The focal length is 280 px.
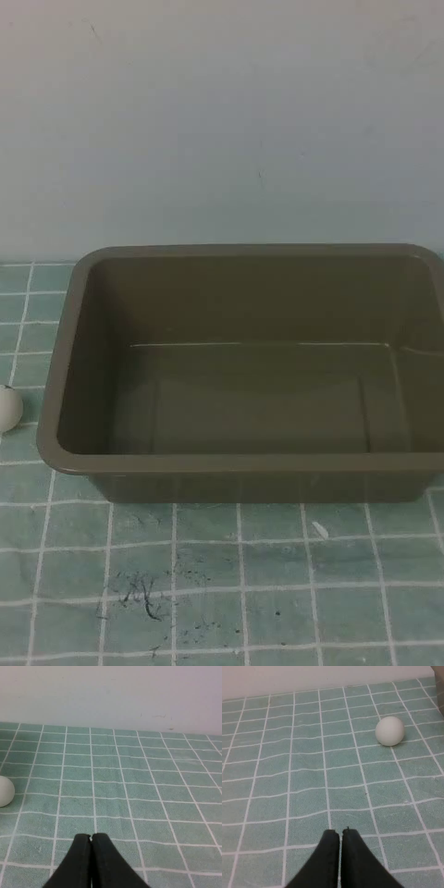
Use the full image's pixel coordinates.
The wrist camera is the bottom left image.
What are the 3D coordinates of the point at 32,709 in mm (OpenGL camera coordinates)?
(-159, 137, -562)

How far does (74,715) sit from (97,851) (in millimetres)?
507

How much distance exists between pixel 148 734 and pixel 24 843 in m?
0.37

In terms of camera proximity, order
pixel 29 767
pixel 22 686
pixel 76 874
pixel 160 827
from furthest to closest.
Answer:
pixel 22 686
pixel 29 767
pixel 160 827
pixel 76 874

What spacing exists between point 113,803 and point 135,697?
10.66 inches

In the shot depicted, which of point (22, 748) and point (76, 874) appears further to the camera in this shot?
point (22, 748)

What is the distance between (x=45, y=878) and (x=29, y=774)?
0.19 meters

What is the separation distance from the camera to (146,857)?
31.4 cm

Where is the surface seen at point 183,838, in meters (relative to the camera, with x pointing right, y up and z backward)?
(0.087, -0.074, -0.348)

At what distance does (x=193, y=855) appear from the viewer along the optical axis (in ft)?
1.07

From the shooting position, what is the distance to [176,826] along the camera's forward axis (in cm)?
36.5

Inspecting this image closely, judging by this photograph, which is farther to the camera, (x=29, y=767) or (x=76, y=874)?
(x=29, y=767)

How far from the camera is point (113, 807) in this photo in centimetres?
37.8

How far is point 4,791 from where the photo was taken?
33.7 cm

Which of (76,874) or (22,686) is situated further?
(22,686)

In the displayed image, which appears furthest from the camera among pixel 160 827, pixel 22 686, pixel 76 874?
pixel 22 686

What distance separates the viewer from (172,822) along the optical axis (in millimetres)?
369

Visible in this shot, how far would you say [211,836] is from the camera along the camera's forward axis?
35.8 centimetres

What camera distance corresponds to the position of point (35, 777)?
0.41 m

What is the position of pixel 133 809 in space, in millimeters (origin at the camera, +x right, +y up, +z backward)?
(31, -44, -380)

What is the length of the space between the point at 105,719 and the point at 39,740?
15.2 centimetres

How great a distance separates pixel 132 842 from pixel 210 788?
185 mm

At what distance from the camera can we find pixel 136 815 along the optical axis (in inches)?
14.60
